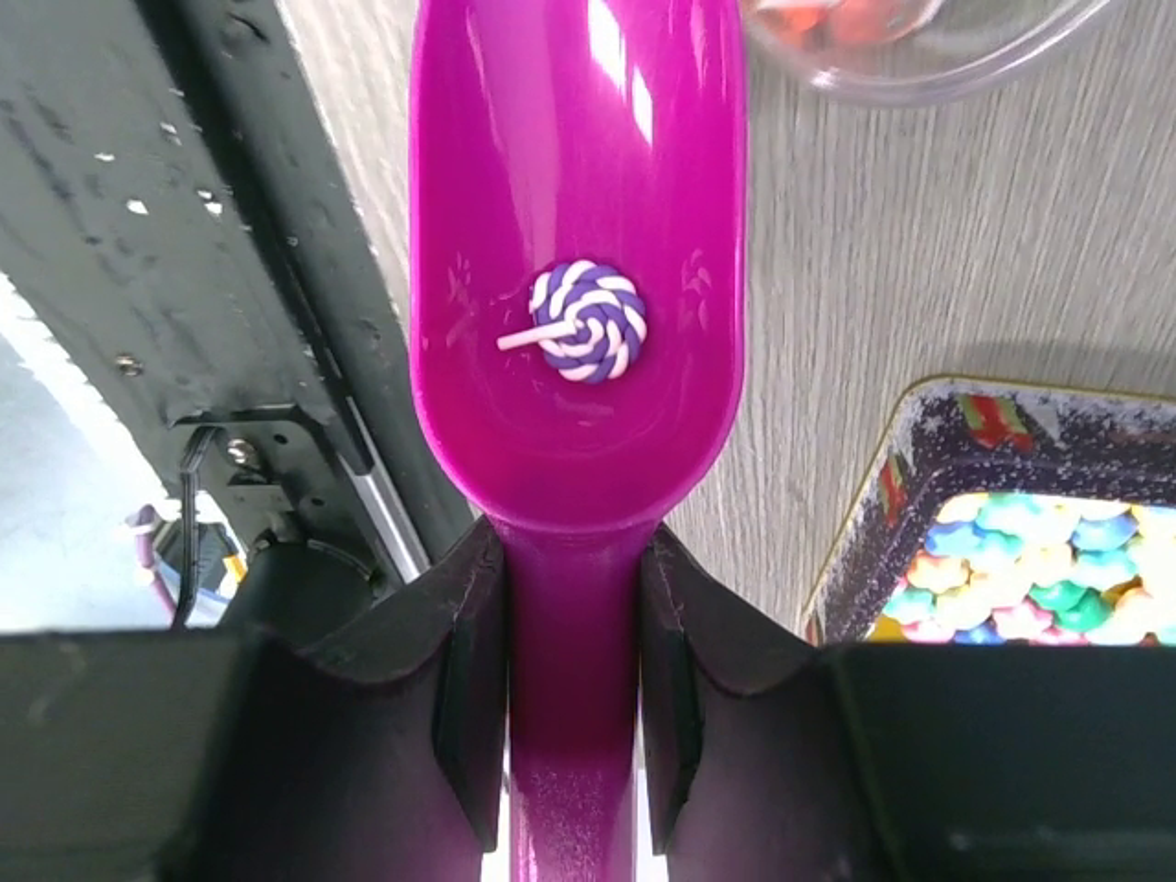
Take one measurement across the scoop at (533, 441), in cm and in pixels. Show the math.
True size ≈ 4.8 cm
Edges: (430, 441), (723, 441)
Size in pixels = 723 - 430 = 293 px
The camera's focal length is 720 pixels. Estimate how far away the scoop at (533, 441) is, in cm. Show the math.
Depth = focal length * true size / size in pixels = 720 * 4.8 / 293 = 11.8 cm
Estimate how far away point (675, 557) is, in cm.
11.2
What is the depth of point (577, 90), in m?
0.127
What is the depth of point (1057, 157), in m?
0.203
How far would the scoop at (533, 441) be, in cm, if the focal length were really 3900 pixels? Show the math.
Depth = focal length * true size / size in pixels = 3900 * 4.8 / 293 = 63.9 cm
